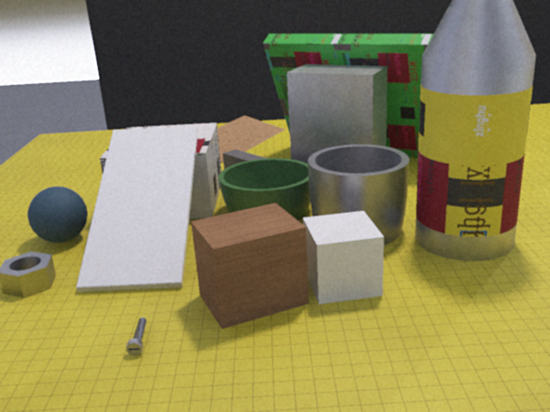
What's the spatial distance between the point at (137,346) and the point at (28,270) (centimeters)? 9
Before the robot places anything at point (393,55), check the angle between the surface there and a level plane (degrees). 65
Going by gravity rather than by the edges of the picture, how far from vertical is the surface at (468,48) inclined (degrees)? 27
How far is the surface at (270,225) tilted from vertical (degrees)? 90
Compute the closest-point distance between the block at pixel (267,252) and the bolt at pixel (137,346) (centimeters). 3
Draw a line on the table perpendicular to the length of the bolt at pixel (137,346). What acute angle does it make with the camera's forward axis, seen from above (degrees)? 88
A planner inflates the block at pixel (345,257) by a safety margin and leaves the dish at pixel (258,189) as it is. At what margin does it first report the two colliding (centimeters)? 6
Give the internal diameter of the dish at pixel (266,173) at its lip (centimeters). 6
